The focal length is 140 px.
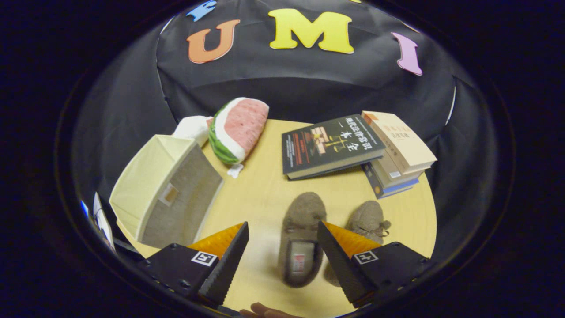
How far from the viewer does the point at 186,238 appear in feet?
0.698

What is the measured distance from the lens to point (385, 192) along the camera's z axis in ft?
0.940

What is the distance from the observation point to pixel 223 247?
80 millimetres

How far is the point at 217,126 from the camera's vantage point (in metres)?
0.346

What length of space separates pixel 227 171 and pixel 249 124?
0.568ft

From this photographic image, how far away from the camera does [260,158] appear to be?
0.436 m

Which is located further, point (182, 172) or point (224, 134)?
point (224, 134)

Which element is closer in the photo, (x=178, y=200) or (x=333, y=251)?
(x=333, y=251)

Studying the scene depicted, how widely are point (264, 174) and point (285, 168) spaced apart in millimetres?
75

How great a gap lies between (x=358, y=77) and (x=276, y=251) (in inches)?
29.14

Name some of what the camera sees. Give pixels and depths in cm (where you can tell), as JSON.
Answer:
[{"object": "watermelon-slice plush", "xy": [238, 130], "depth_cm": 37.0}, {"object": "dark book", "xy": [329, 146], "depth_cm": 34.5}, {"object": "storage box", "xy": [165, 190]}, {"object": "round wooden table", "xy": [265, 194], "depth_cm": 34.6}]

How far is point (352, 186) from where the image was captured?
35.0 centimetres

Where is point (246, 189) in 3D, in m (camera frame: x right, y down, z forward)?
(-0.106, 0.084, 0.356)

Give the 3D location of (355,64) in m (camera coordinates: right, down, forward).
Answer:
(0.293, -0.473, 0.400)

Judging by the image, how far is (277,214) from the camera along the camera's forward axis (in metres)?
0.305

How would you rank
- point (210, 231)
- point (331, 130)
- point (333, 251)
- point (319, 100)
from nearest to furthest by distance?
point (333, 251) → point (210, 231) → point (331, 130) → point (319, 100)

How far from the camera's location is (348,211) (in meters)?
0.298

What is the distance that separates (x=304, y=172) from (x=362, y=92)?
51.1 cm
